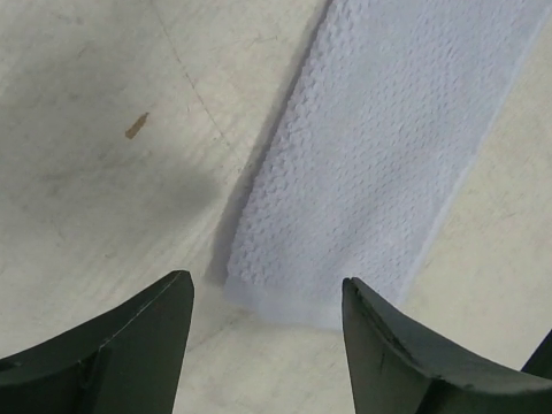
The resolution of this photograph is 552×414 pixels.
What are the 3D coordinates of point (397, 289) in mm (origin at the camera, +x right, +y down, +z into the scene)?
(72, 49, 265)

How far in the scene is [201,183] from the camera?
19.7cm

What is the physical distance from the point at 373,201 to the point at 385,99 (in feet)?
0.171

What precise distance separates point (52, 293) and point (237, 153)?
0.096m

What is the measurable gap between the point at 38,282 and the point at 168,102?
8.8 cm

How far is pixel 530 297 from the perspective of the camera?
32.7cm

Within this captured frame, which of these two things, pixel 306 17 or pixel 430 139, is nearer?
pixel 306 17

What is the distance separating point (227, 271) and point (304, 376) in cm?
8.6

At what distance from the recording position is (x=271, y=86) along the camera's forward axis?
0.198m

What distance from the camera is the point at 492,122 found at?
0.259 m

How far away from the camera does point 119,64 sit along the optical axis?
17.1cm

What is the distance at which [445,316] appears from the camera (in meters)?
0.291

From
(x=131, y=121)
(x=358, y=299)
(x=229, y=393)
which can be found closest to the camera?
(x=358, y=299)

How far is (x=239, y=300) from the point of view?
221mm

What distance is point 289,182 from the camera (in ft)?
0.703

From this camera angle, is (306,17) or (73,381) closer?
(73,381)

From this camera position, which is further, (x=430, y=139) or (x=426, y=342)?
(x=430, y=139)

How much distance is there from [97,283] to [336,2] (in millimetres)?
158

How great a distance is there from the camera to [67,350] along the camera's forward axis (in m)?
0.083

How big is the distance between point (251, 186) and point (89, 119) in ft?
0.239

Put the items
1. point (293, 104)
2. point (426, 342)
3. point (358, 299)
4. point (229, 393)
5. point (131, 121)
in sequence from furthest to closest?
point (229, 393)
point (293, 104)
point (131, 121)
point (358, 299)
point (426, 342)

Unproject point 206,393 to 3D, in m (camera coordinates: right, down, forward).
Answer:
(-0.036, 0.096, 0.228)

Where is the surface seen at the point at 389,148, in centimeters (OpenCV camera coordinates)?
(5.9, -3.0, 23.5)
